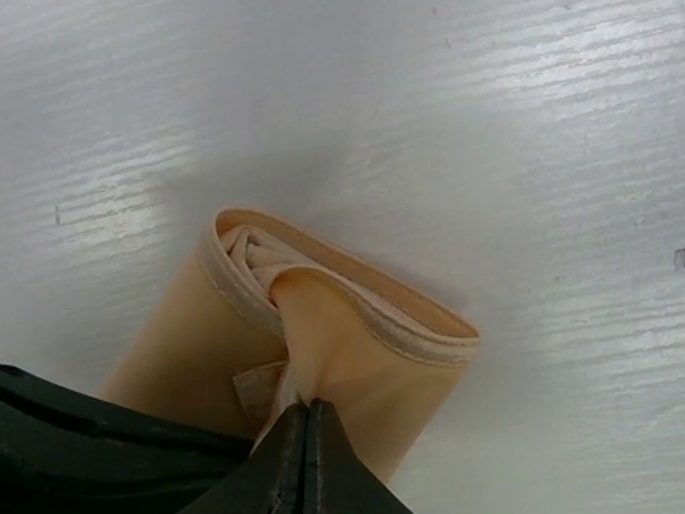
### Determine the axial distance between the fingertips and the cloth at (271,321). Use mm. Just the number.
15

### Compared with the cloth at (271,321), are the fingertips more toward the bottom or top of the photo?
Bottom.

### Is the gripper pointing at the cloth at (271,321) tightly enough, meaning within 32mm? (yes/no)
Yes.

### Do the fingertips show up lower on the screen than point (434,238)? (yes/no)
Yes.

